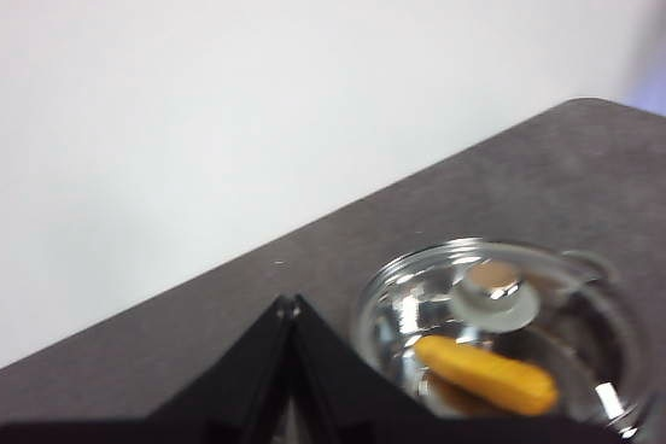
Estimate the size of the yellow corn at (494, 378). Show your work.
Actual span ≈ 13.1 cm
Edges: (416, 353), (556, 399)
Span in the image = √((556 − 416)² + (399 − 353)²) = 147 px
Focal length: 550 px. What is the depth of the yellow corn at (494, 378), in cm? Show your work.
Depth = focal length × actual span ÷ span in the image = 550 × 13.1 ÷ 147 = 49.0 cm
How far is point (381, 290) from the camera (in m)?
0.548
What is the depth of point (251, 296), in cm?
78.7
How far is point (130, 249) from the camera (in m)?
0.773
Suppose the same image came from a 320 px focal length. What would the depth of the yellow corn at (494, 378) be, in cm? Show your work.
Depth = focal length × actual span ÷ span in the image = 320 × 13.1 ÷ 147 = 28.5 cm
